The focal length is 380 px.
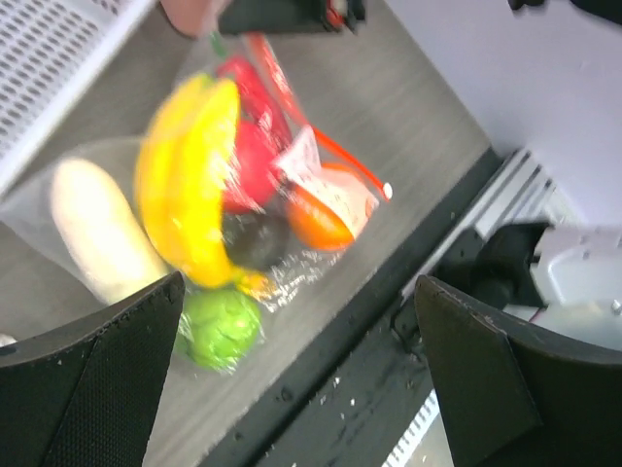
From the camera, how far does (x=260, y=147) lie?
27.6 cm

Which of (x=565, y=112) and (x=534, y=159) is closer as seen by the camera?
(x=565, y=112)

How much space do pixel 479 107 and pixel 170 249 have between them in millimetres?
546

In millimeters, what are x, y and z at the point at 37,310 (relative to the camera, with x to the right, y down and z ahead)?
(-228, 62, 313)

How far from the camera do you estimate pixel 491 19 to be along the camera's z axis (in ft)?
1.774

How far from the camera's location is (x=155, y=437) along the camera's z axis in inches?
12.81

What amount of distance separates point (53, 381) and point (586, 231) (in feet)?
1.293

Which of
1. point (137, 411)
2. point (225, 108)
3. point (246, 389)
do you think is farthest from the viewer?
point (246, 389)

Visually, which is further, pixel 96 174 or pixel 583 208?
pixel 583 208

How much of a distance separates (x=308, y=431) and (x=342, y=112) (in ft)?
1.234

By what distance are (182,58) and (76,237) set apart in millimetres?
261

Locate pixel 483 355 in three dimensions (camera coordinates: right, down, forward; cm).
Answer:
(4.0, 2.8, 8.8)

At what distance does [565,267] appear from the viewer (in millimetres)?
320

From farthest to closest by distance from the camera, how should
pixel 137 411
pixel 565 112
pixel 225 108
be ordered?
1. pixel 565 112
2. pixel 225 108
3. pixel 137 411

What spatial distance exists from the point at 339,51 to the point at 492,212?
318 mm

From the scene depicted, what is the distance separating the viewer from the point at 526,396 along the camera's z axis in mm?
72

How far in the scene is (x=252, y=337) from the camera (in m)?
0.324

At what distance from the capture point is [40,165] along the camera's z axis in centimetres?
33.9

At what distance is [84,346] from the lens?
0.260 feet

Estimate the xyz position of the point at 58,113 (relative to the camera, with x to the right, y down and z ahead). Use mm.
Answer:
(-174, -84, 259)

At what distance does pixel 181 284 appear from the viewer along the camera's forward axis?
14.0cm

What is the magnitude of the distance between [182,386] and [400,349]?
24.1cm
